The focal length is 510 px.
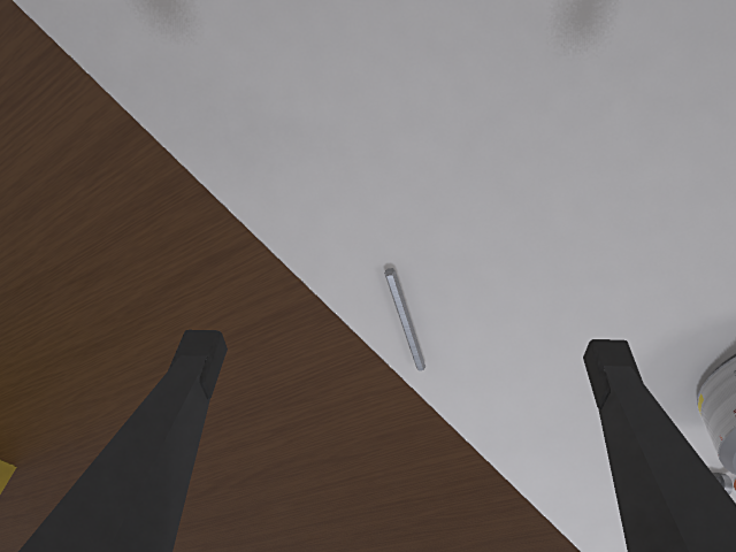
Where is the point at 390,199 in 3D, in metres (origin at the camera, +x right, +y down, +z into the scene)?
(0.008, -0.027, 0.182)

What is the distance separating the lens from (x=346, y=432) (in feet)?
4.99

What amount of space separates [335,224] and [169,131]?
0.206ft

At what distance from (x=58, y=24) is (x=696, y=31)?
177 mm

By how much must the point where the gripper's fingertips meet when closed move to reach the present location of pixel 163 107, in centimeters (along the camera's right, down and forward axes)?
(-7.3, -7.0, 3.7)

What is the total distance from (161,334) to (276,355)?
27.5cm

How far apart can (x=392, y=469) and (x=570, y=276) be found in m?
1.59

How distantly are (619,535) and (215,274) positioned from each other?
91.0 centimetres

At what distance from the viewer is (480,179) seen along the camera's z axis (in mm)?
173

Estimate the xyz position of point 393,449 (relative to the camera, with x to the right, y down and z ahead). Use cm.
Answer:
(8.0, 52.8, 156.9)

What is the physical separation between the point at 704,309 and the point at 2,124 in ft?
3.46

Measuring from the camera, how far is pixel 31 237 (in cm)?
107.4

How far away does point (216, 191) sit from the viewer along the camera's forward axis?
0.19 meters

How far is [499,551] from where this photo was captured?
2.10m

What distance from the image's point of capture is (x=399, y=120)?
0.16m

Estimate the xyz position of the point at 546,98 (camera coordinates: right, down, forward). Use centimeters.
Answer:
(5.4, -5.3, 15.1)

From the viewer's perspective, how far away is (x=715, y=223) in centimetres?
17.6

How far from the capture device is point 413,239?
0.19m

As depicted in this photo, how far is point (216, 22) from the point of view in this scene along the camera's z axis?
146 millimetres
